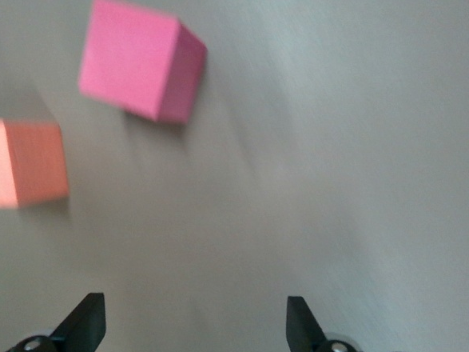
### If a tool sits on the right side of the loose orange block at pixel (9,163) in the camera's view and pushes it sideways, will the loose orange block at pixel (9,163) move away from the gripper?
yes

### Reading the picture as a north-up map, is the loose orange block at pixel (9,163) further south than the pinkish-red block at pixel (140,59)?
yes

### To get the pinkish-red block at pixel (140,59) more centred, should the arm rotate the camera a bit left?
yes

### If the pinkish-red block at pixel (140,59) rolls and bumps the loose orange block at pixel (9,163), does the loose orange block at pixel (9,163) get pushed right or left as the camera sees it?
left

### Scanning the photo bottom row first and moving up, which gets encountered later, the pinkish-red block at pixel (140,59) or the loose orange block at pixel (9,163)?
the pinkish-red block

